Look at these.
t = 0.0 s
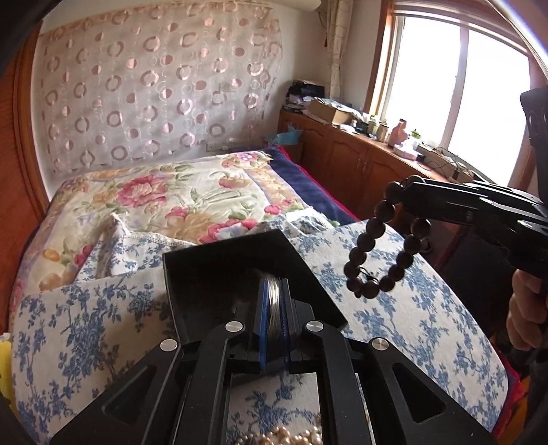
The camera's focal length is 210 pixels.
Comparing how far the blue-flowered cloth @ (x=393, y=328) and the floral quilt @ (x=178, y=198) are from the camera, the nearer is the blue-flowered cloth.
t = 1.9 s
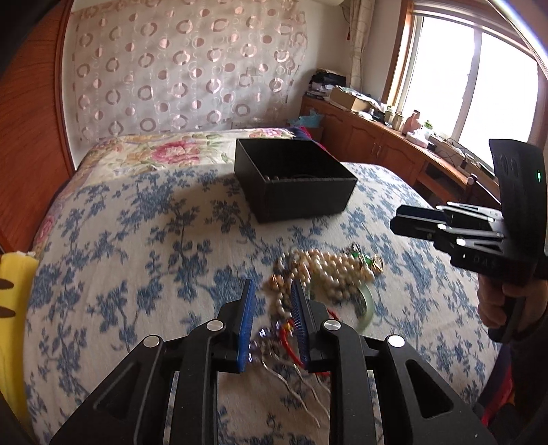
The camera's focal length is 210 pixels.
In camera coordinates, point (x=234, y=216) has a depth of 24.3 centimetres.
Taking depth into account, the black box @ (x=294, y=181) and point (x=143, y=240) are 17.2 centimetres apart.
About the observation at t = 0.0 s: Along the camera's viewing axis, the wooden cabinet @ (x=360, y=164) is 133.2 centimetres out.
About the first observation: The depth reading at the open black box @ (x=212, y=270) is 20.6 centimetres.
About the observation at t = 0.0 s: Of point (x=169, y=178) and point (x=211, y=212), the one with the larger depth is point (x=169, y=178).
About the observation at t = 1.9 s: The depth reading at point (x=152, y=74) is 120.2 centimetres.
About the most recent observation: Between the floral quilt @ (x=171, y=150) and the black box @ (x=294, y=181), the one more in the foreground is the black box.
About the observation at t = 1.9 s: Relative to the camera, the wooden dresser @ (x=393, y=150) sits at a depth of 121.9 centimetres.
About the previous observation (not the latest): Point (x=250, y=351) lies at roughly 7.0 centimetres from the camera.
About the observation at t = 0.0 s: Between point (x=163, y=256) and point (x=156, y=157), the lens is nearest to point (x=163, y=256).
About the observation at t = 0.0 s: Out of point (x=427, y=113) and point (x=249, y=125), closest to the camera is point (x=427, y=113).
